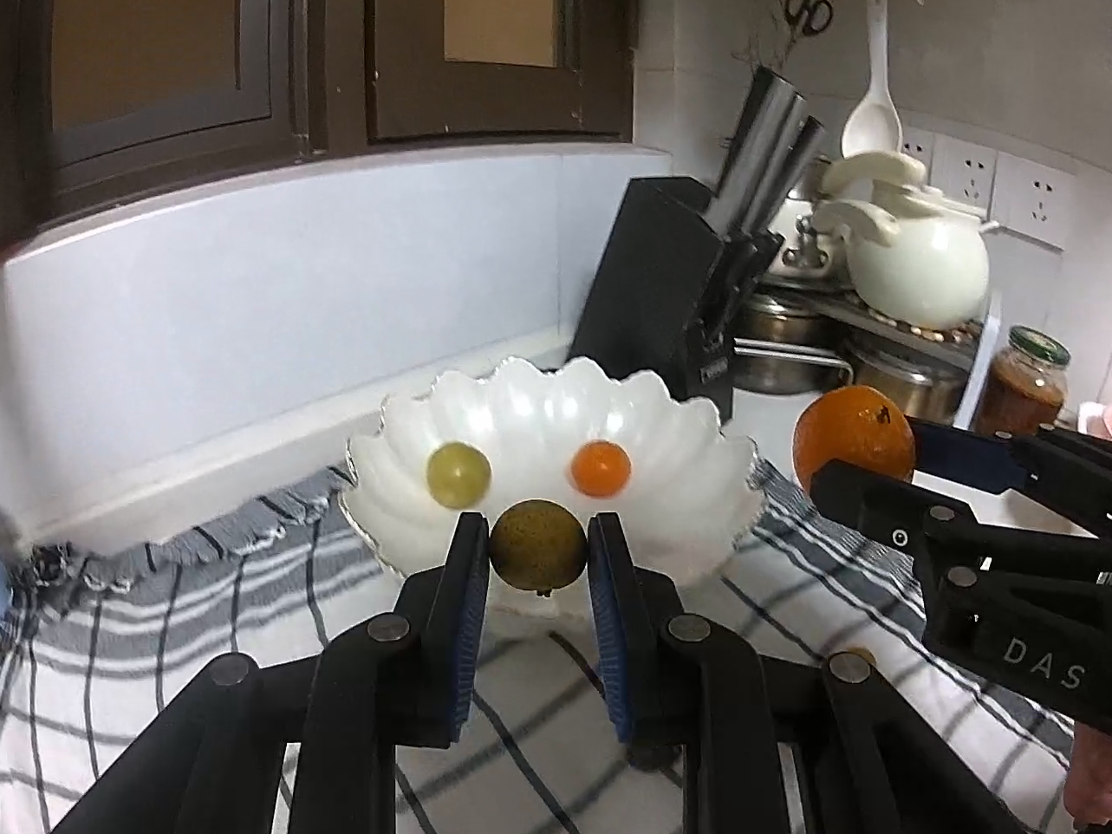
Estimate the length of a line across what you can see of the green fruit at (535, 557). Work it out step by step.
Physical span ≈ 2.1 cm
Opposite edges: (527, 590), (550, 502)
Span in the image = √((550 - 527)² + (590 - 502)²) = 91 px
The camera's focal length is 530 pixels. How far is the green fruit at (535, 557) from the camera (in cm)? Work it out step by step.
Distance from the camera = focal length · physical span / span in the image = 530 · 2.1 / 91 = 12.2 cm
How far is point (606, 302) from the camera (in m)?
0.488
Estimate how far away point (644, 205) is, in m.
0.416
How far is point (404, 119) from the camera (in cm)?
44.1
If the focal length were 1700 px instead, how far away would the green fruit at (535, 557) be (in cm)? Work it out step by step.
Distance from the camera = focal length · physical span / span in the image = 1700 · 2.1 / 91 = 39.2 cm
